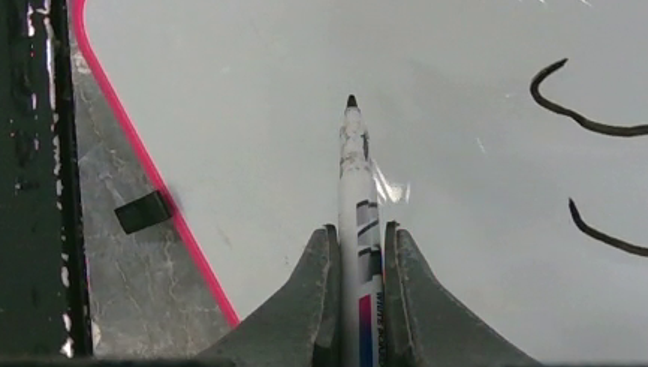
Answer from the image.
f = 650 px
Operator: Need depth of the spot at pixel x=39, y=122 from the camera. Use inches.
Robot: That's 12.3 inches.
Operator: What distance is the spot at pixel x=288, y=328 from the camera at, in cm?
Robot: 8.7 centimeters.
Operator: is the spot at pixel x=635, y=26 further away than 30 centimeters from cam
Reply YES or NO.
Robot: NO
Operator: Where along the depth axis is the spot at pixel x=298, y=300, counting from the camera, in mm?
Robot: Estimated at 99 millimeters.
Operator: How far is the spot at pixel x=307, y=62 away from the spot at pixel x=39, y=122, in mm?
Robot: Close to 150 millimeters.
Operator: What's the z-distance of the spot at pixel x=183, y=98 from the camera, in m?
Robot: Somewhere near 0.270 meters.
